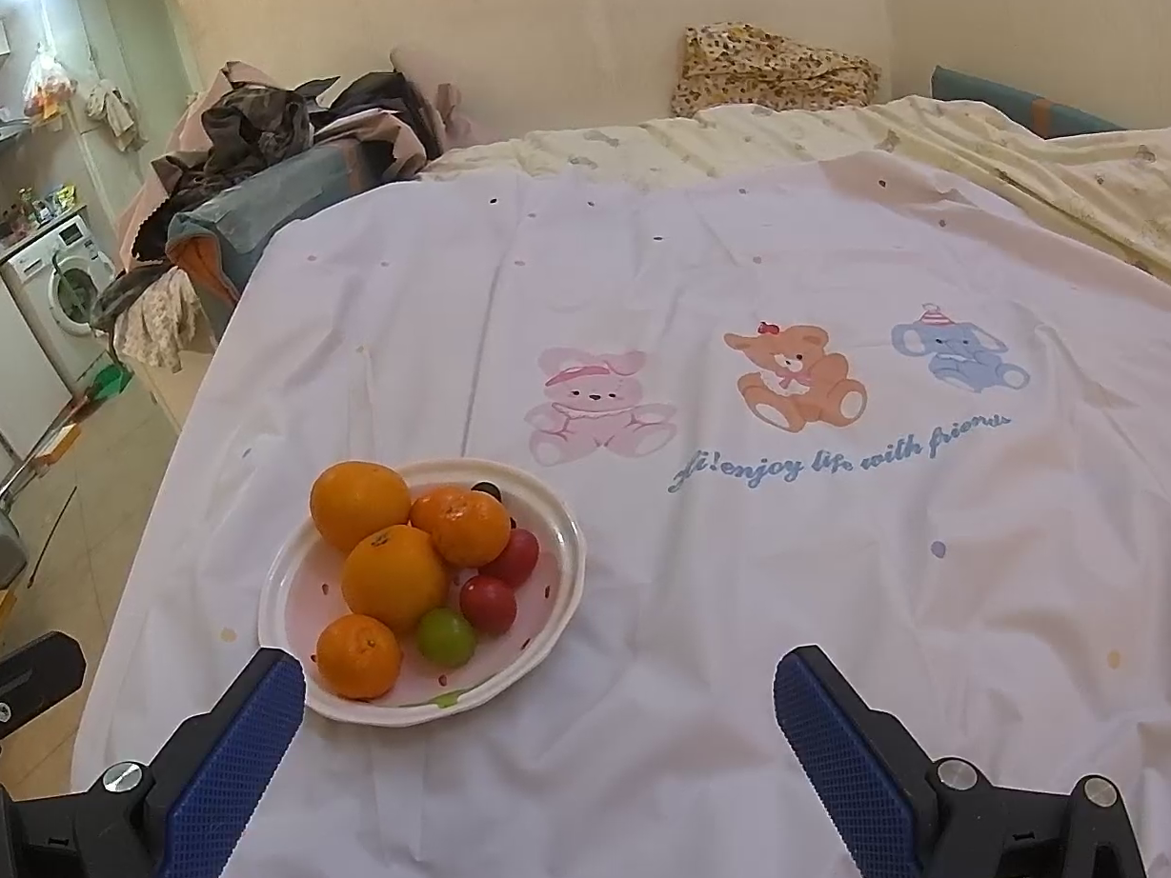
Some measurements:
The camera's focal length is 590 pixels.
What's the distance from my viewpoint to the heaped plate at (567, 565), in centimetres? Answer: 32.6 centimetres
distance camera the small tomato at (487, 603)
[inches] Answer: 12.2 inches
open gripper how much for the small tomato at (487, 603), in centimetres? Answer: 3.1 centimetres
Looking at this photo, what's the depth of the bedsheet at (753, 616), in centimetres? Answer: 28.5 centimetres
